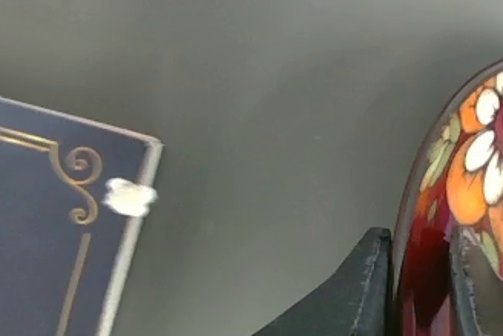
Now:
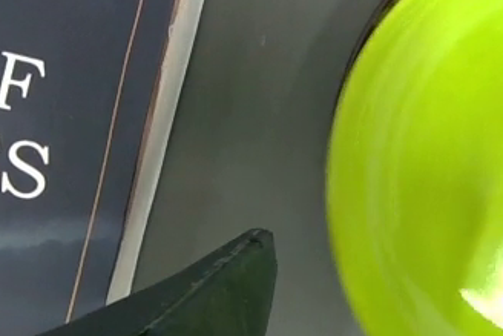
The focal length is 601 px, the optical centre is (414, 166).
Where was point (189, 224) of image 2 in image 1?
out of view
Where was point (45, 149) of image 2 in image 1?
out of view
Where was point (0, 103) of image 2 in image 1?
out of view
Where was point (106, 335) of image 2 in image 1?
on the gripper
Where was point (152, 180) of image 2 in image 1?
out of view
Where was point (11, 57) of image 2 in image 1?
out of view
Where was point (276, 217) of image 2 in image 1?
out of view
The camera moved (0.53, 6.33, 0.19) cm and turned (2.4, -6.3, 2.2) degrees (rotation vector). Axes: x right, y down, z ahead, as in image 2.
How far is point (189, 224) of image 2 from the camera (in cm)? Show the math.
In image 1: out of view, so can't triangulate
Estimated depth ≈ 17.2 cm
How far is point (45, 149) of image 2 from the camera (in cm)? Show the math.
In image 1: out of view, so can't triangulate
Estimated depth ≈ 13.8 cm
